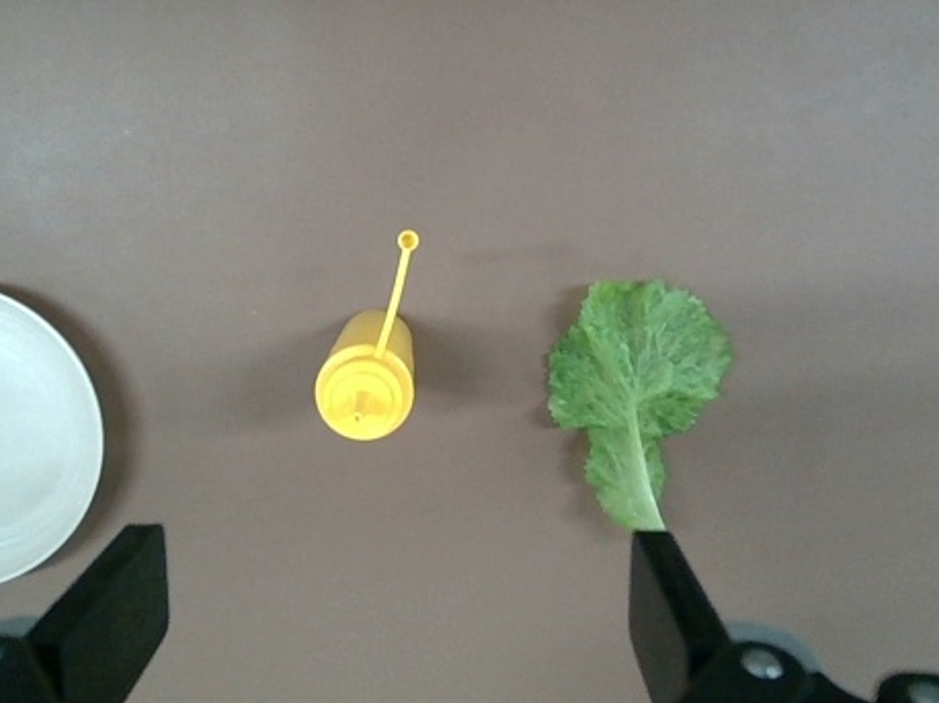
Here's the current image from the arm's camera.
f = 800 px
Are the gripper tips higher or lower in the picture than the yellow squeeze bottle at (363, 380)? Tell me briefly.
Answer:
In the picture, the gripper tips appear lower than the yellow squeeze bottle at (363, 380).
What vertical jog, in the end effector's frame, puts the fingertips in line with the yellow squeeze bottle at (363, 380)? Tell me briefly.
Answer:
Shift 21 mm down.
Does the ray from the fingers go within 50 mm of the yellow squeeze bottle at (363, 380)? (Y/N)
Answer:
Y
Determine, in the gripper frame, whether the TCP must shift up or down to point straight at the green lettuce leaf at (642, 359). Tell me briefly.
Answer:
Move the gripper down.
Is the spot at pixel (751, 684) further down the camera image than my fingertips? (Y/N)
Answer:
Y.
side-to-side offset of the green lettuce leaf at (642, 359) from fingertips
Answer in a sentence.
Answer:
Compared with the fingertips, the green lettuce leaf at (642, 359) sits off to the side by 133 mm to the right.
